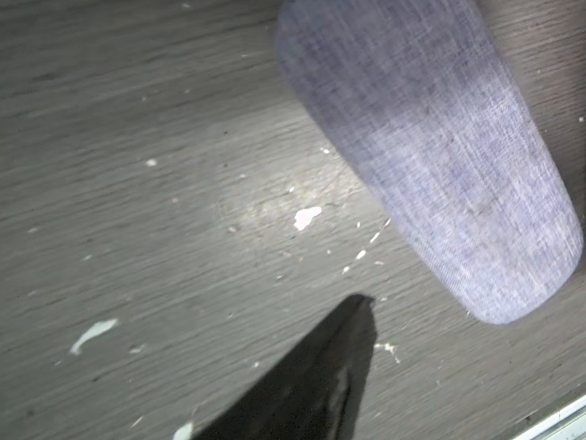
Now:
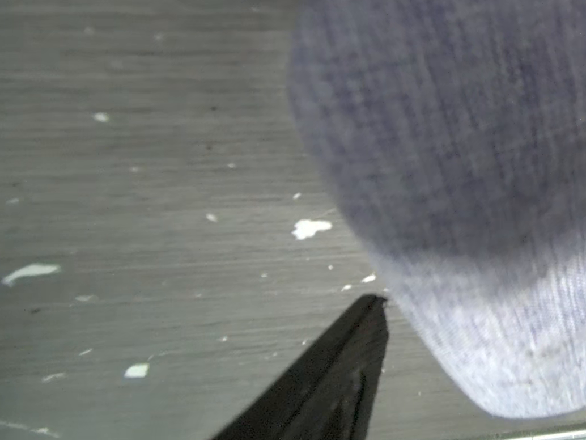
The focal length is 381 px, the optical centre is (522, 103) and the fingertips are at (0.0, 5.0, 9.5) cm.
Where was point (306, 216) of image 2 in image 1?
[302, 206]
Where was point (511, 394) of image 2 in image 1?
[478, 266]
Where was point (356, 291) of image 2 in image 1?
[353, 274]
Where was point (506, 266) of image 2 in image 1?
[425, 132]
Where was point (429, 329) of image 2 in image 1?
[399, 209]
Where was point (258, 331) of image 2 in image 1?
[283, 345]
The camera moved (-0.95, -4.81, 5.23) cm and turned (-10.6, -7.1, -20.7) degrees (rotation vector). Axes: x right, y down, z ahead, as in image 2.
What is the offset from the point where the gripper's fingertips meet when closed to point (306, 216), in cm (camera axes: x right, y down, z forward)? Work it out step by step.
In image 1: (302, 206)
Lens distortion: small
Corrected for the turn = (302, 206) rotated by (10.6, 7.1, 20.7) degrees = (355, 61)
Disparity in y = 61 − 216 = -155 px
Pixels from centre = 61 − 103 = -42 px
Depth = (focal length × move down − pixels from centre × move ahead) / disparity = (381 × (-4.81) − (-42) × 5.23) / (-155) = (-1832.61 − (-219.66)) / (-155) = -1612.95 / (-155) = 10.4 cm
Right of the camera ≈ -5.9 cm
Down from the camera ≈ 2.9 cm
Offset = (right, down, depth) − fingertips = (-5.9, 2.9, 10.4) − (0.0, 5.0, 9.5) = (-5.9, -2.1, 0.9) cm
Between the fingers? no
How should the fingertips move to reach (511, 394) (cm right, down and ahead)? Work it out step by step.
In image 1: (478, 266)
Lens distortion: small
Corrected for the turn = (478, 266) rotated by (10.6, 7.1, 20.7) degrees = (487, 172)
Disparity in y = 172 − 394 = -222 px
Pixels from centre = 172 − 103 = 69 px
Depth = (focal length × move down − pixels from centre × move ahead) / disparity = (381 × (-4.81) − 69 × 5.23) / (-222) = (-1832.61 − 360.87) / (-222) = -2193.48 / (-222) = 9.9 cm
Right of the camera ≈ -0.3 cm
Down from the camera ≈ 7.1 cm
Offset = (right, down, depth) − fingertips = (-0.3, 7.1, 9.9) − (0.0, 5.0, 9.5) = (-0.3, 2.1, 0.4) cm
Between the fingers? no
